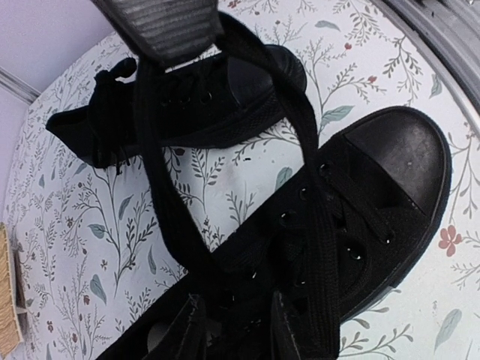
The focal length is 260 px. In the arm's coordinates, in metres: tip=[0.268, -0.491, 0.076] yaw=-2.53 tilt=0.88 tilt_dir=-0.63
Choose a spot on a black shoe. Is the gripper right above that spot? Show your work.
Black shoe: pixel (220, 86)
Spot straight below the gripper: (252, 301)
Error right in the image ≈ -0.022 m
Error up in the image ≈ 0.135 m
Image right, in the arm's axes = (cos(yaw), sin(yaw)) = (cos(-2.53), sin(-2.53)) = (-0.819, -0.574)
Image up, in the arm's axes = (-sin(yaw), cos(yaw)) = (0.574, -0.819)
Move = error right · image right + error up · image up = -0.022 · (-0.819, -0.574) + 0.135 · (0.574, -0.819) = (0.096, -0.098) m
Goal = tip + move = (0.268, -0.491) + (0.096, -0.098) = (0.364, -0.589) m
Length of the move = √(0.096² + (-0.098)²) = 0.137 m
Lined up (within 0.02 m)? 0.137 ≥ 0.02, so no
